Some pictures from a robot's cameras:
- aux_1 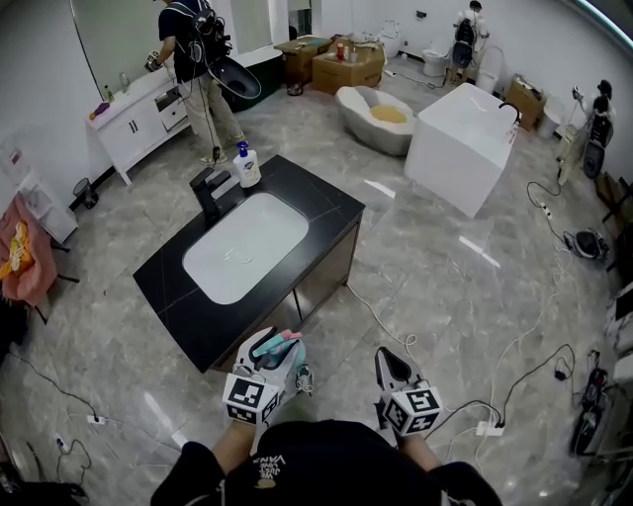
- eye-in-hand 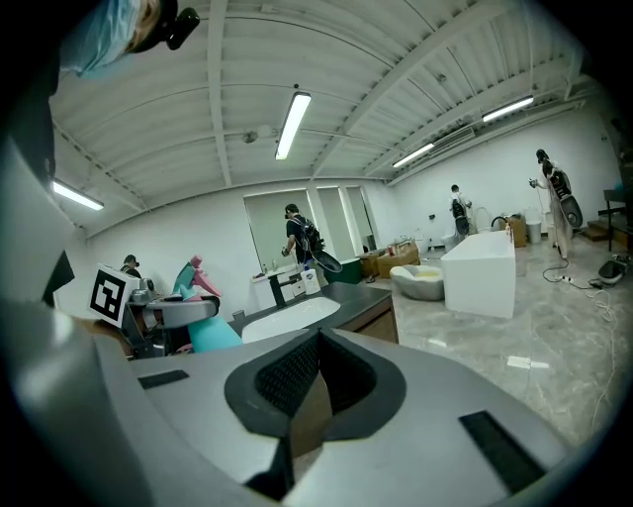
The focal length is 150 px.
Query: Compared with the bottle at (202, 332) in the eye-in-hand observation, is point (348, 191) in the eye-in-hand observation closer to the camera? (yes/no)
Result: no
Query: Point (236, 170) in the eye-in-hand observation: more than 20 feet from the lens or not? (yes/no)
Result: no
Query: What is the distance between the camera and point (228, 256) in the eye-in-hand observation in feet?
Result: 8.9 feet
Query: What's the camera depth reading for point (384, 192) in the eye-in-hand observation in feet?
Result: 15.6 feet
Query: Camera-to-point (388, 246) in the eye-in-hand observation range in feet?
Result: 10.2 feet
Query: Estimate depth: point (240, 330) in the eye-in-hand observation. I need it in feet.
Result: 2.0 feet
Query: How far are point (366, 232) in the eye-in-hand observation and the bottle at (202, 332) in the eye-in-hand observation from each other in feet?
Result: 15.4 feet
